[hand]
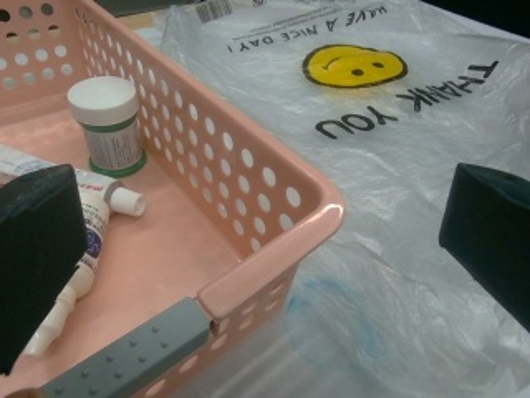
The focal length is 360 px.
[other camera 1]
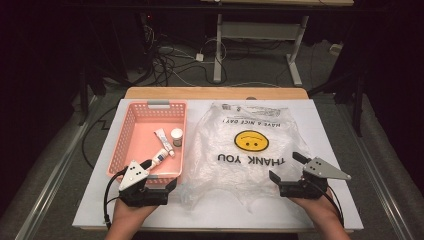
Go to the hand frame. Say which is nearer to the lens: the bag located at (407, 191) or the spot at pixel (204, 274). spot at pixel (204, 274)
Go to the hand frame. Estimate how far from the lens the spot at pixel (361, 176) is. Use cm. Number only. 26.6
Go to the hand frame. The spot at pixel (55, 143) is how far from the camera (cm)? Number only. 25.9
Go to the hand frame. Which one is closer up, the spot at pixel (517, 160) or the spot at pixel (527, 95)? spot at pixel (517, 160)
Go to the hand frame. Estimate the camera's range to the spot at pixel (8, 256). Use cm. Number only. 5.9
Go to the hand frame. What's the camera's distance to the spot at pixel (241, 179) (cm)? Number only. 17.4
